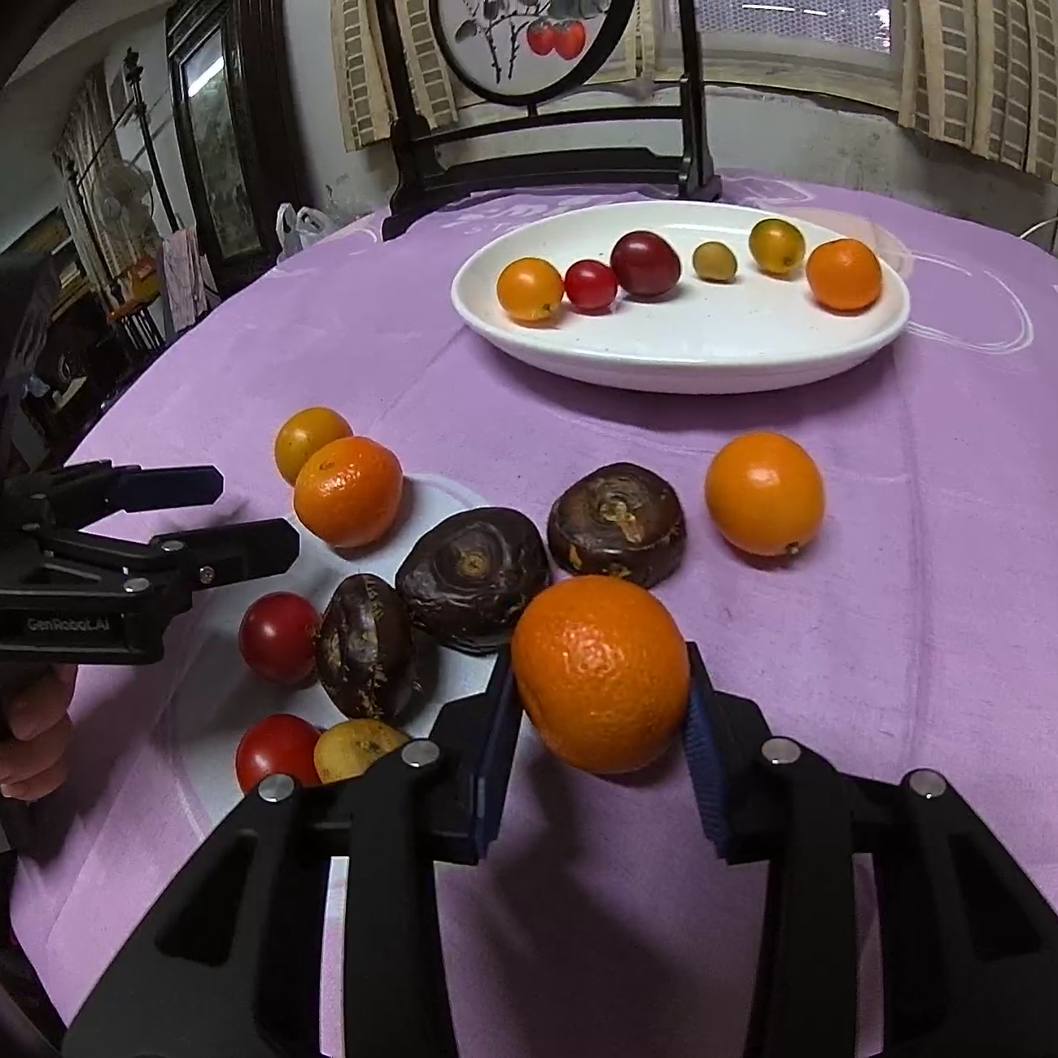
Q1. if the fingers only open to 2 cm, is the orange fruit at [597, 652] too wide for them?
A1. Yes.

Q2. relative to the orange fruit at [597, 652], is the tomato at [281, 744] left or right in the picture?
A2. left

